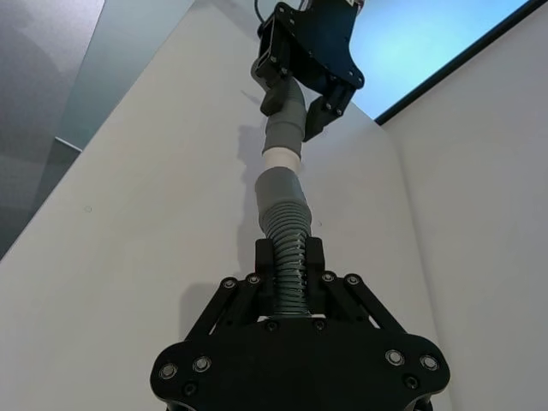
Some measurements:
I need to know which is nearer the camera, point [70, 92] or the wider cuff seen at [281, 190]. wider cuff seen at [281, 190]
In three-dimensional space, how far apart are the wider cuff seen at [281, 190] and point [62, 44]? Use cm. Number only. 103.4
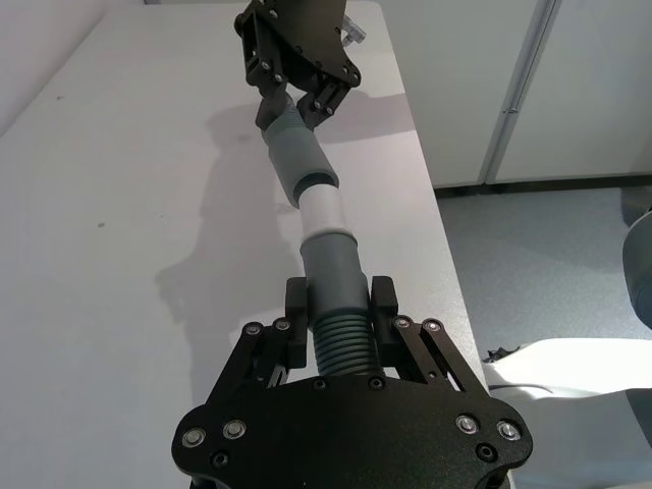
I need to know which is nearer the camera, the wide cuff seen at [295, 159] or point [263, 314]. wide cuff seen at [295, 159]
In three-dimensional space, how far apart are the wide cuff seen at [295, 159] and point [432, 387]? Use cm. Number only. 13.6
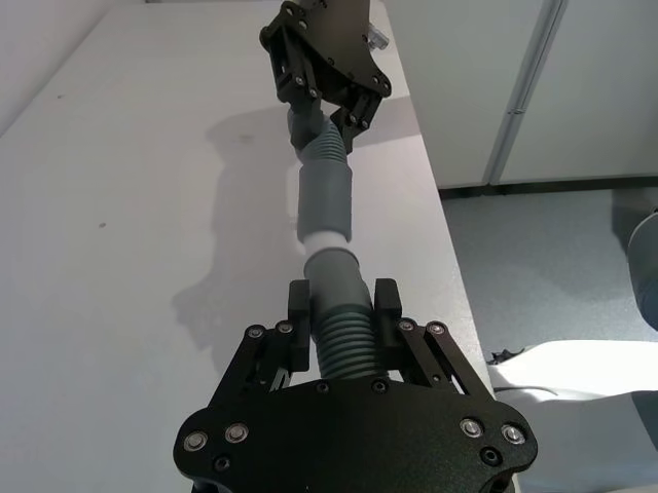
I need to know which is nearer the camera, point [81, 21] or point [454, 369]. point [454, 369]
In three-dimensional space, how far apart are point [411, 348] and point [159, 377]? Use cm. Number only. 18.4
